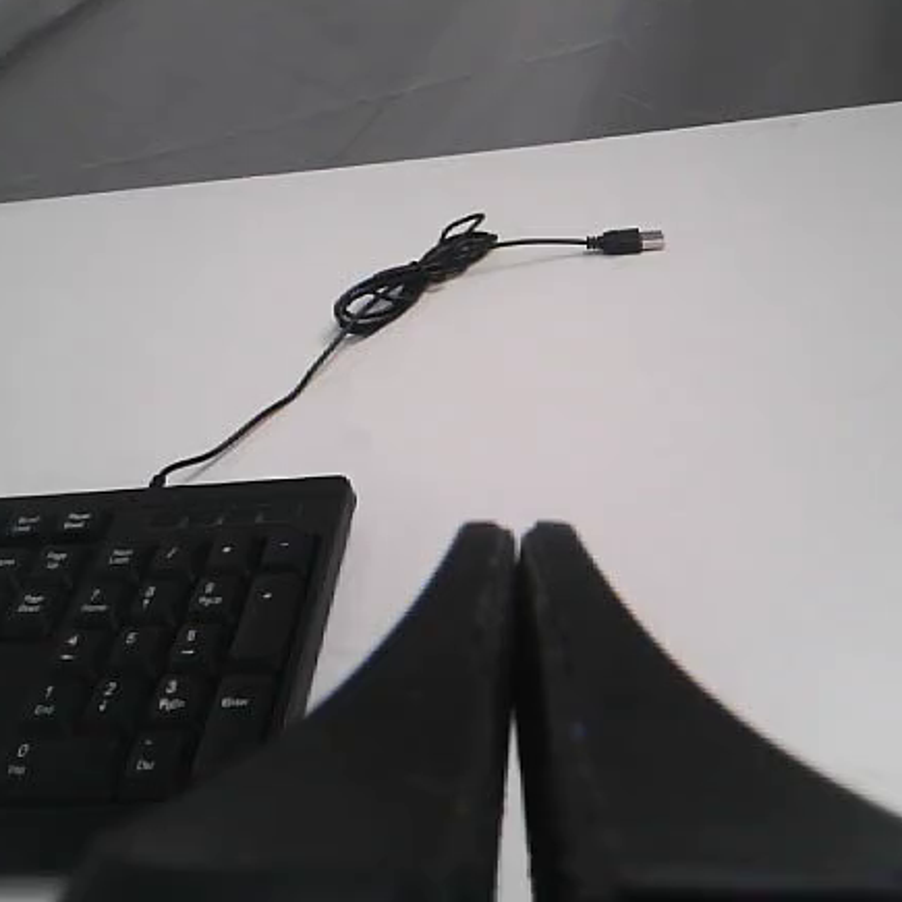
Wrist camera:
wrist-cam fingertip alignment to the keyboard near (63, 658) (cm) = 13.8 left, then 12.6 down
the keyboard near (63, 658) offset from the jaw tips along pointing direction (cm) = 17.2
